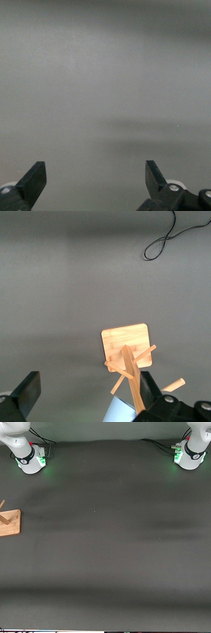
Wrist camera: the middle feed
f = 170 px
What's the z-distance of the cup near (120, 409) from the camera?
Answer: 31.8 cm
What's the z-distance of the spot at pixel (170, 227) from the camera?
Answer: 55.2 cm
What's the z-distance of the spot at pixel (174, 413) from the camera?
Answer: 9.4 cm
